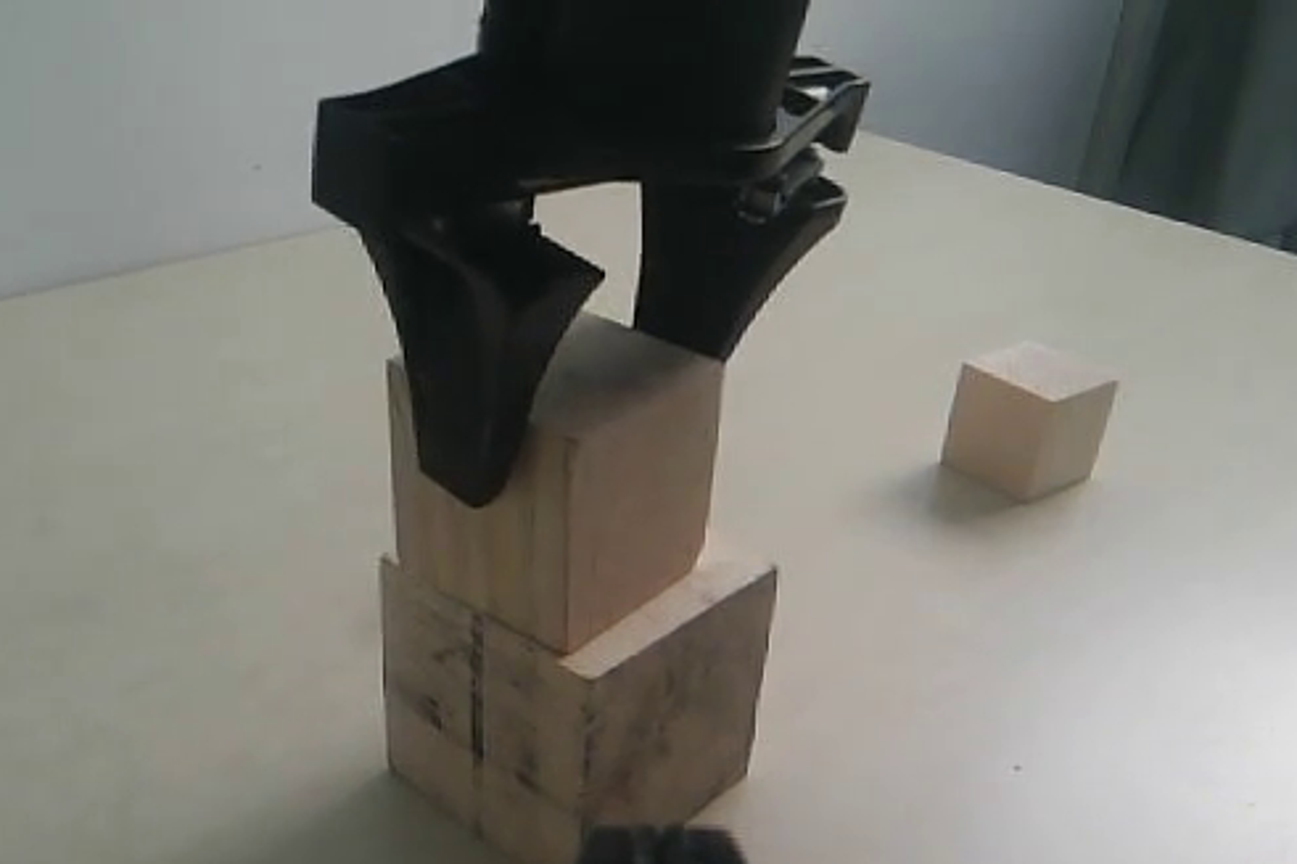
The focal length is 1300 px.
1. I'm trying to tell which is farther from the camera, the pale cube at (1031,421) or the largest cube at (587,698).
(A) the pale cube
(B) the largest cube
A
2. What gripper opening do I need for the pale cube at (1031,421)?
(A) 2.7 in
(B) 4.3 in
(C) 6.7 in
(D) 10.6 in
A
